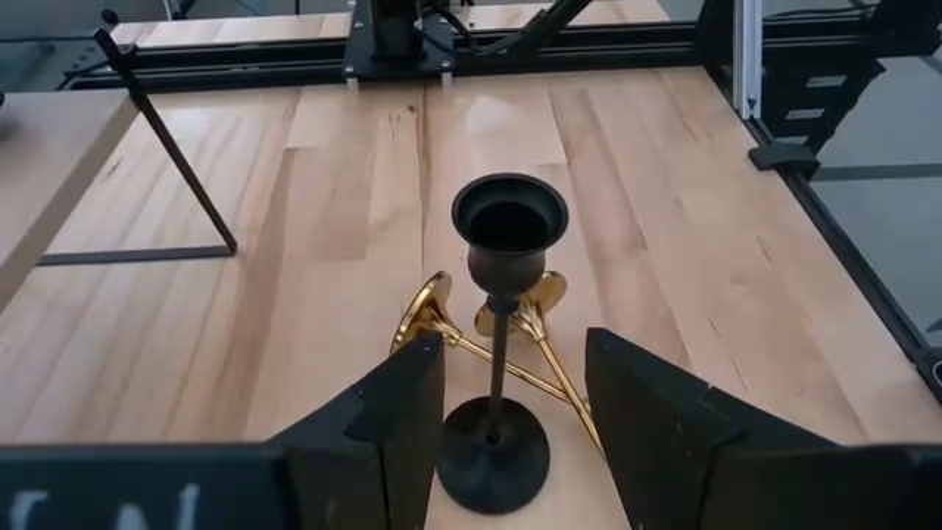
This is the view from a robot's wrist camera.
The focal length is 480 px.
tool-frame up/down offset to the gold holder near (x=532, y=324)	down: 8 cm
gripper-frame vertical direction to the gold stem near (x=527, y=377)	down
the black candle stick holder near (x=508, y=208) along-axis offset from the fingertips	4 cm
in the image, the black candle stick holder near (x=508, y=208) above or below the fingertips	above
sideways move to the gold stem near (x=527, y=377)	right: 2 cm
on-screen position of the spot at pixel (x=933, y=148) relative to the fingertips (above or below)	above
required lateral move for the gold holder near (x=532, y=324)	right
